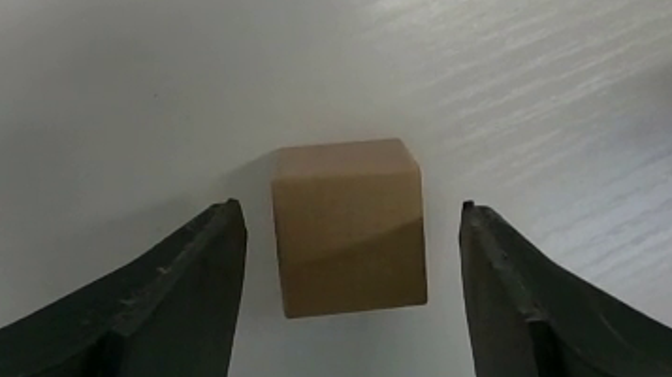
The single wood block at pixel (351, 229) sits 0.6 centimeters from the gripper's fingertips.
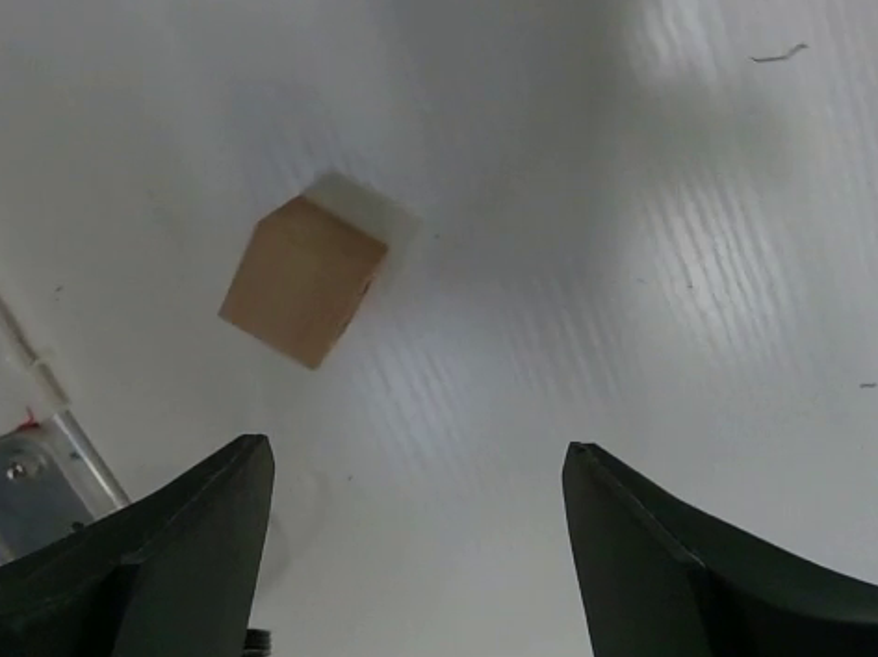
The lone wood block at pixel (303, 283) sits 5.6 centimeters from the gripper's fingertips.
